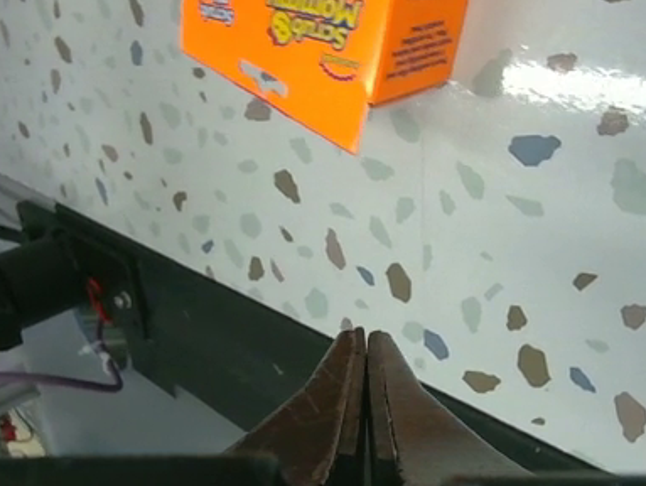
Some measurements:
<question>Tell me the distance between the camera and the point at (265, 286). Reply in plain English.</question>
<answer>In camera coordinates, the point at (265, 286) has a depth of 38.0cm.</answer>
<question>Tell me: the point at (14, 17) or the point at (225, 284), which is nearer the camera? Reply in plain English.</question>
<answer>In this photo, of the point at (14, 17) and the point at (225, 284), the one closer to the camera is the point at (225, 284).</answer>
<question>From this vantage point, how far off is the point at (64, 436)? Reply in plain English.</question>
<answer>From the viewpoint of this photo, the point at (64, 436) is 84.0cm away.</answer>
